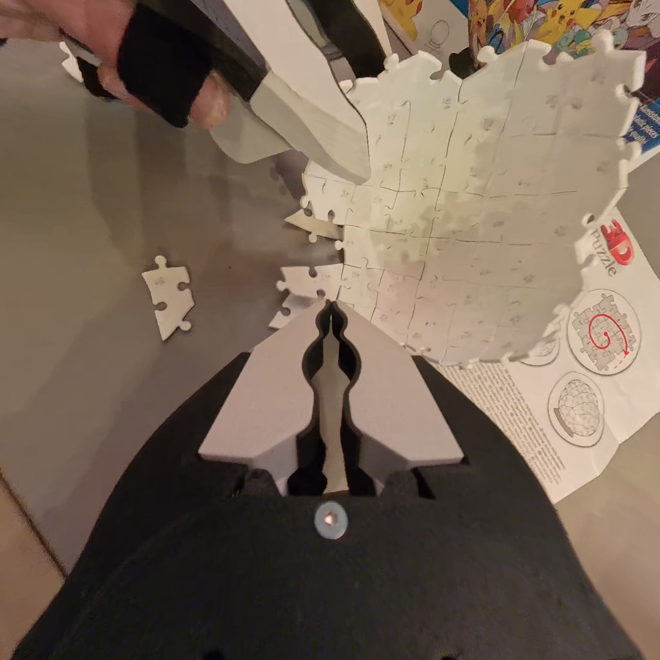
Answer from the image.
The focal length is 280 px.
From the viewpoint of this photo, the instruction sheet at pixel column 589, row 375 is 20 centimeters away.
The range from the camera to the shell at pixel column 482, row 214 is 13 centimeters.
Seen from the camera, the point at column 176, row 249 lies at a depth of 16 centimeters.
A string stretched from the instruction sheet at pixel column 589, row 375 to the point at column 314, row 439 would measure 22 centimeters.
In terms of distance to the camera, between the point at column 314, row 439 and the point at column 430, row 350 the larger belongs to the point at column 430, row 350.
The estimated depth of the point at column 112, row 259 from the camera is 16 centimeters.
